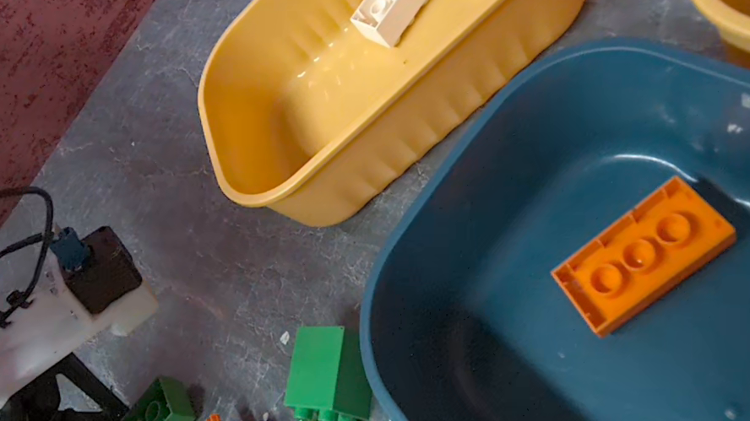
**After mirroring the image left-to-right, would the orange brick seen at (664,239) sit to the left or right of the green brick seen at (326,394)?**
left

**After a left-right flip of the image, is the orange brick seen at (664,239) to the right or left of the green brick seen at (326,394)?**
left

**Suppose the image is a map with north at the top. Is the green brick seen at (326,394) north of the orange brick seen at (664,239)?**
no

